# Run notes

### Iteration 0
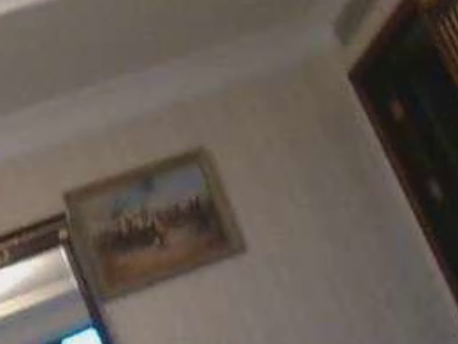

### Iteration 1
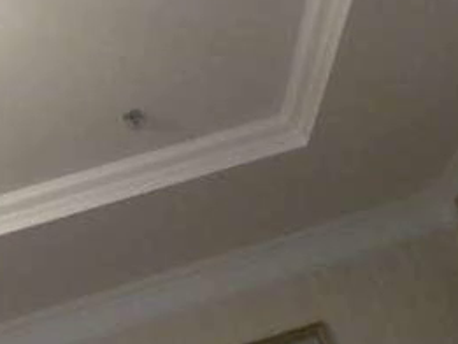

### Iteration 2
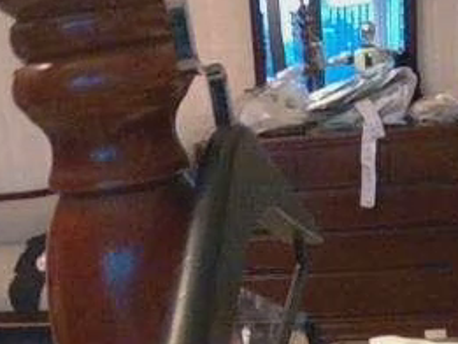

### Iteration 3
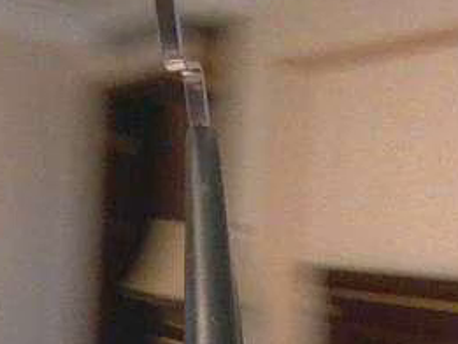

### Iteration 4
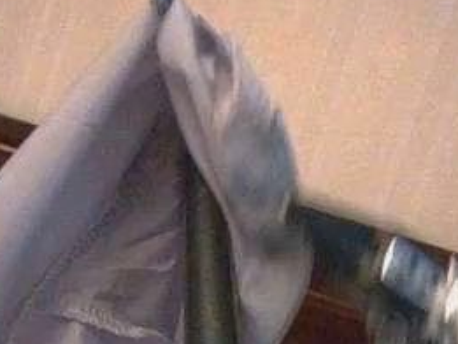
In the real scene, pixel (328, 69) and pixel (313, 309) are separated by 0.63 meters, point to point.
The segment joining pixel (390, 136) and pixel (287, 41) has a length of 0.38 meters.
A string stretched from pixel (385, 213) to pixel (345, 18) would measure 0.53 meters.
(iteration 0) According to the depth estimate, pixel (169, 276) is 3.60 meters from the camera.
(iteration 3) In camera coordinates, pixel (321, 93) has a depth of 2.79 meters.
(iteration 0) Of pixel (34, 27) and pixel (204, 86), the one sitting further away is pixel (204, 86).
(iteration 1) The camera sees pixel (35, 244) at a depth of 2.94 meters.
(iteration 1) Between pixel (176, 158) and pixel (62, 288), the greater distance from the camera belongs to pixel (62, 288).
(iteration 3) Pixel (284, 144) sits 2.81 meters from the camera.
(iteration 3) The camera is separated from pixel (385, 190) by 2.49 meters.
